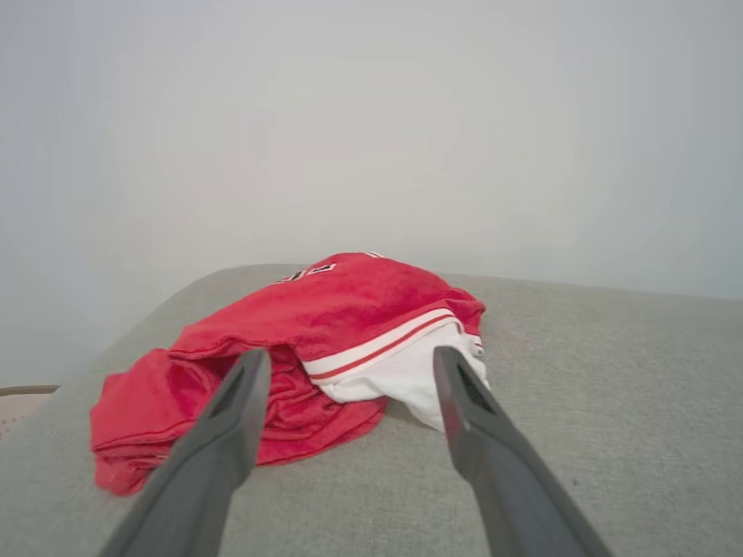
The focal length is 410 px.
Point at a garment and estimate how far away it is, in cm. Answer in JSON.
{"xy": [348, 322], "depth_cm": 28.0}
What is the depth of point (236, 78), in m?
0.551
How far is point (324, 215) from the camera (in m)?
0.629
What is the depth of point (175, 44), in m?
0.538
